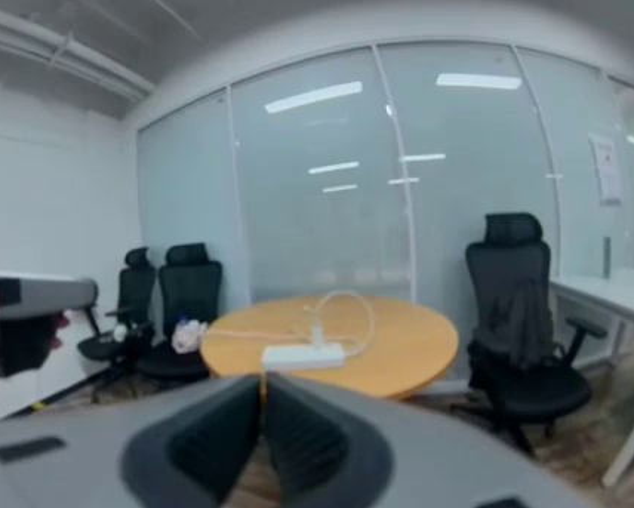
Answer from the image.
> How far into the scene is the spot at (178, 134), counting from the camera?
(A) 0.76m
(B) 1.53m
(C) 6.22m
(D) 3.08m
B
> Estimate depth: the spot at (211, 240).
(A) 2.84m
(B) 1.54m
B
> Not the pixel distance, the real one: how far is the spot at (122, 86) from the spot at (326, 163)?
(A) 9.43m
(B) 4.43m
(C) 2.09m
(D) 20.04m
C
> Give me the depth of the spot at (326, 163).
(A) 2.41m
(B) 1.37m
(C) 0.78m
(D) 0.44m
B
